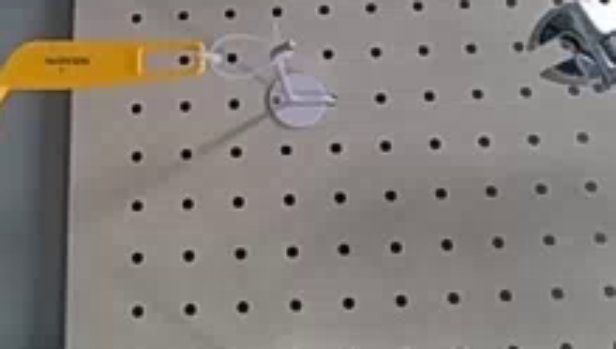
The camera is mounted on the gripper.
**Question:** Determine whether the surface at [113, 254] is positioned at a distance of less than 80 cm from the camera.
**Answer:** yes

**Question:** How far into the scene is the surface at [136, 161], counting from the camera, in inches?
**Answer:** Its depth is about 13.5 in.

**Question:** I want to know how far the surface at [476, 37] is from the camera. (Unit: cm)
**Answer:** Depth: 38.1 cm.

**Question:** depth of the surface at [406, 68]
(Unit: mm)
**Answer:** The surface at [406, 68] sits about 373 mm away.

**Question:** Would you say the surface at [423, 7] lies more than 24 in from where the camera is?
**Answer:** no

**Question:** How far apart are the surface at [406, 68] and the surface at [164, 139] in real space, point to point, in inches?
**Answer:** About 5.9 in.

